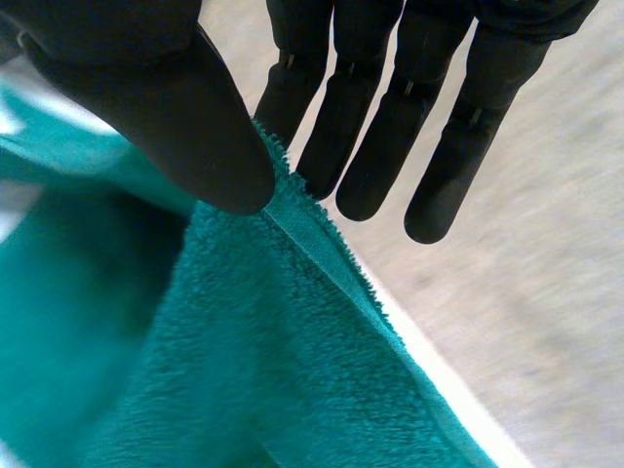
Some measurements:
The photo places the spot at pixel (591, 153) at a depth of twenty inches.
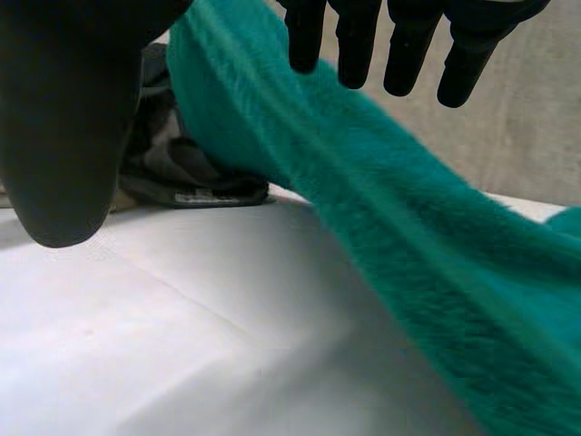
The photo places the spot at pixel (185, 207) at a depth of sixteen inches.
